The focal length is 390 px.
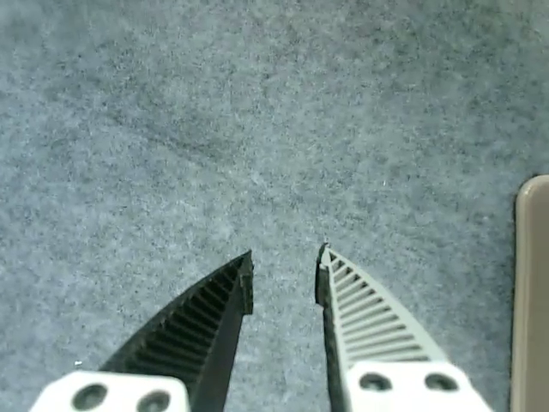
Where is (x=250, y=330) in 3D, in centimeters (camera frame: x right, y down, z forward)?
(-1.2, 6.3, 19.8)

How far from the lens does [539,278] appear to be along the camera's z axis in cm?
19.6

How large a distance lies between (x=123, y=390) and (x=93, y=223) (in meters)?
0.147

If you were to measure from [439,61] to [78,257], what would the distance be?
8.76 inches

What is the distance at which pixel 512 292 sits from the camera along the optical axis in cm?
20.6

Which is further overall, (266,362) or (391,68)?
(391,68)

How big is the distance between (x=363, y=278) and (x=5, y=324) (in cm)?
18.4

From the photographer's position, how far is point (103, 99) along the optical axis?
8.27 inches

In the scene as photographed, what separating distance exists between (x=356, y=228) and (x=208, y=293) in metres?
0.114

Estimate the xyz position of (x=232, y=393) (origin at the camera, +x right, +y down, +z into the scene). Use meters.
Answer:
(-0.021, 0.094, 0.194)

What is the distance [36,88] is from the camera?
20.9 cm

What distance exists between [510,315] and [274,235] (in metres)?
0.131

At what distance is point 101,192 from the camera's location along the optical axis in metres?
0.204

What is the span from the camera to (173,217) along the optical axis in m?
0.204

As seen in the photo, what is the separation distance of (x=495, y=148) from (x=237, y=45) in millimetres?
154

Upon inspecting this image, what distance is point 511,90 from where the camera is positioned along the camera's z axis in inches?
8.62

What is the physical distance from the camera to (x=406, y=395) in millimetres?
71

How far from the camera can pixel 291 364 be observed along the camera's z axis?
0.647 ft

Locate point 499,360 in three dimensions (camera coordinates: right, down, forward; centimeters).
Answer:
(11.7, 8.0, 20.1)
